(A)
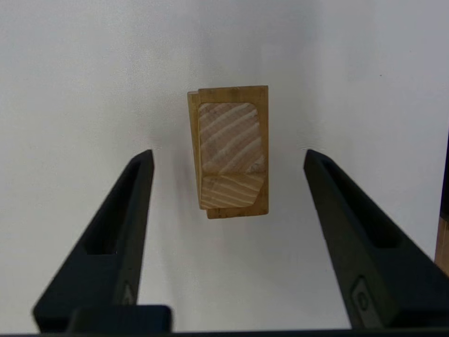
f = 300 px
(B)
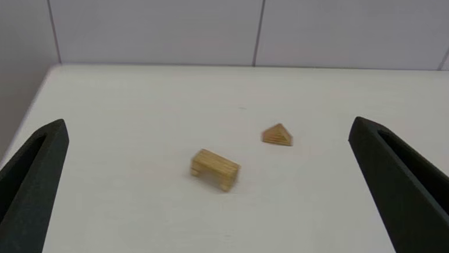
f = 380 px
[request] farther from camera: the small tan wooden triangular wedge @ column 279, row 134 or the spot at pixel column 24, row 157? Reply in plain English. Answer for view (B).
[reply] That would be the small tan wooden triangular wedge @ column 279, row 134.
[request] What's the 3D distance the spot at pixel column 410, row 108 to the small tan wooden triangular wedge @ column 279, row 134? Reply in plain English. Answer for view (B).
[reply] Somewhere around 286 mm.
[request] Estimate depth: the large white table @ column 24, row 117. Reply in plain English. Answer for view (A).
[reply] Roughly 158 mm from the viewpoint.
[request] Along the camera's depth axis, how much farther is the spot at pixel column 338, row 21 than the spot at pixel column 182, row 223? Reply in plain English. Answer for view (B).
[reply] My estimate is 293 mm.
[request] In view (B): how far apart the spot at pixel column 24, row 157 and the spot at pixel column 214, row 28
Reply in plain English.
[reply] 663 mm
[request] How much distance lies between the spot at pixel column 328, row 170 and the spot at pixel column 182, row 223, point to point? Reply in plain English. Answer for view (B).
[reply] The distance is about 235 mm.
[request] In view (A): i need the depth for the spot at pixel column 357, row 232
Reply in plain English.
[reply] Estimated at 88 mm.
